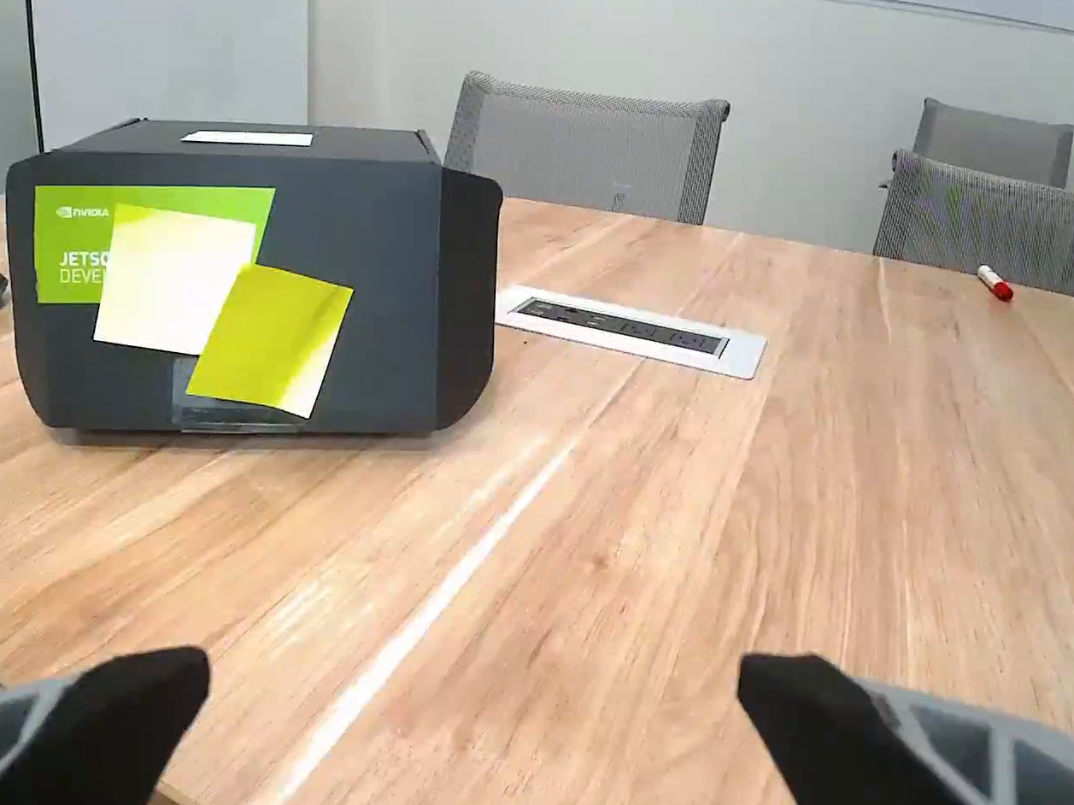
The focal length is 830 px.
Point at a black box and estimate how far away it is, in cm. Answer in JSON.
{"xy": [372, 220], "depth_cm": 45.3}
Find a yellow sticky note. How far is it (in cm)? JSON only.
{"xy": [280, 320], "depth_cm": 45.3}
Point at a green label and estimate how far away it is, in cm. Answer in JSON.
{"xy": [67, 214], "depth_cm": 43.6}
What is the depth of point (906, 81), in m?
2.427
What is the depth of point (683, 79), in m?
2.727
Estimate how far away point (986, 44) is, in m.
2.292
